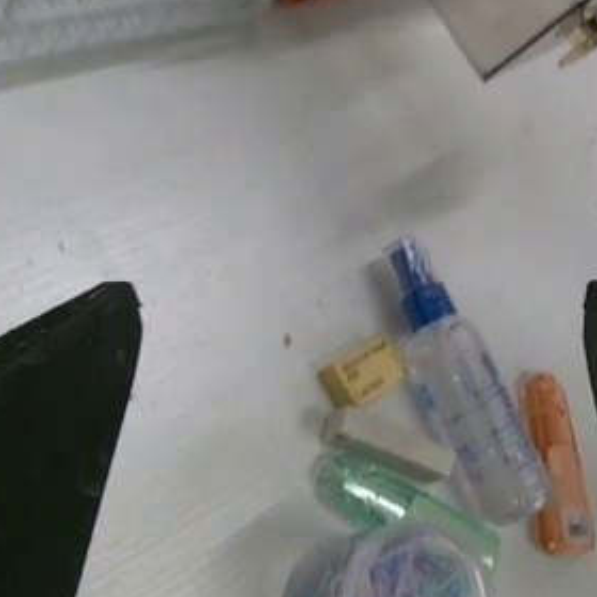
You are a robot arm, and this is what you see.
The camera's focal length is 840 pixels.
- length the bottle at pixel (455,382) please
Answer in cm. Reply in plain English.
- Probably 12.8 cm.
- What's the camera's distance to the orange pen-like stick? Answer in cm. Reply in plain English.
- I'd say 37.5 cm.
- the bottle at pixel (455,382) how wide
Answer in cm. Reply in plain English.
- Roughly 3.9 cm.
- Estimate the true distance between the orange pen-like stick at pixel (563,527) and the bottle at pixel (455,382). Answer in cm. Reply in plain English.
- Straight line: 8.5 cm.
